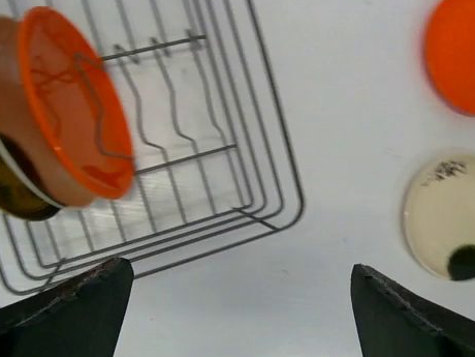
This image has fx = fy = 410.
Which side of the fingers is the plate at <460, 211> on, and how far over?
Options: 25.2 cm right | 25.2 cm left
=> 25.2 cm right
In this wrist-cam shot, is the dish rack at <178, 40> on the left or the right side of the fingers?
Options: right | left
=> left
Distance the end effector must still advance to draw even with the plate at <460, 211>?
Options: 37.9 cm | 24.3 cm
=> 24.3 cm
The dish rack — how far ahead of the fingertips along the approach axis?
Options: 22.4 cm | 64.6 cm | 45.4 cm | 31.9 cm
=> 31.9 cm
